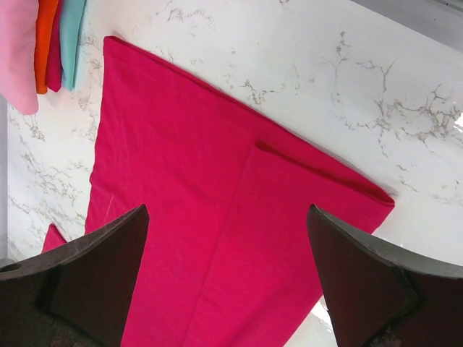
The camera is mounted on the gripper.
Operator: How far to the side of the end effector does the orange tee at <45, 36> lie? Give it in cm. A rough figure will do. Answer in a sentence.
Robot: The lateral offset of the orange tee at <45, 36> from the gripper fingertips is 21 cm left.
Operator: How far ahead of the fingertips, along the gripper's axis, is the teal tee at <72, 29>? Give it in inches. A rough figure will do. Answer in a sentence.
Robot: Along the tool axis, the teal tee at <72, 29> sits beyond the tool tip by 11 in.
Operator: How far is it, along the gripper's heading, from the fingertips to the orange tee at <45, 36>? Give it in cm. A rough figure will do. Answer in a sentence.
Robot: The approach depth from the fingertips to the orange tee at <45, 36> is about 26 cm.
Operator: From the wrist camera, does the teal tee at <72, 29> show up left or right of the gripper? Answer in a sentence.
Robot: In the photo, the teal tee at <72, 29> is found to the left of the gripper.
